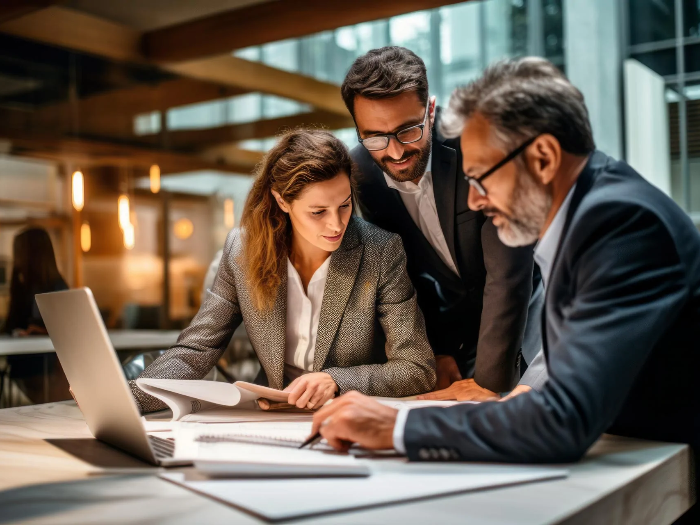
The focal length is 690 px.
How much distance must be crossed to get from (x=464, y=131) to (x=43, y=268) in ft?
16.1

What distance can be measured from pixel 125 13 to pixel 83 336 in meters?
6.53

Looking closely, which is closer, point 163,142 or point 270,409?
point 270,409

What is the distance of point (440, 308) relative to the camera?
2343 millimetres

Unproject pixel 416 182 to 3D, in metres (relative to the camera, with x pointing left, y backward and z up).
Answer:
(-0.20, -2.14, 0.25)

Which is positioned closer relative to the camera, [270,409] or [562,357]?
[562,357]

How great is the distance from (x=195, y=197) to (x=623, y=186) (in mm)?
8839

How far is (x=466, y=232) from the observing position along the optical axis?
2.11m

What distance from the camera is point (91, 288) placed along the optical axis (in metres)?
7.78

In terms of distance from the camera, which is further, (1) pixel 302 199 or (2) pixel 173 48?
(2) pixel 173 48

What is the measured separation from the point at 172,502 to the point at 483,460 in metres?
0.49

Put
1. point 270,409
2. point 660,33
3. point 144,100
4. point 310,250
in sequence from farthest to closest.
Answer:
point 660,33 → point 144,100 → point 310,250 → point 270,409

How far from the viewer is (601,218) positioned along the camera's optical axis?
1171mm

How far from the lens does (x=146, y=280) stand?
8869 mm

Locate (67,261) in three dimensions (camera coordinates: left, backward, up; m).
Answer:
(3.08, -7.48, 0.01)

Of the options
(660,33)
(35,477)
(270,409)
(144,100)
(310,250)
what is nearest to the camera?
(35,477)

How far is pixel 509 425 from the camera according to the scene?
3.59 ft

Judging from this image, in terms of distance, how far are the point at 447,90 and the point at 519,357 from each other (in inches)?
409

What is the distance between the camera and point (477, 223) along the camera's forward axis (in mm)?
2080

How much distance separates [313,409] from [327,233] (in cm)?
51

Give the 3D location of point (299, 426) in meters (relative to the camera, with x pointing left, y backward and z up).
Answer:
(0.11, -1.46, -0.35)

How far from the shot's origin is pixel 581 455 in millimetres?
1133

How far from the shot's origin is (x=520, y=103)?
1.25m
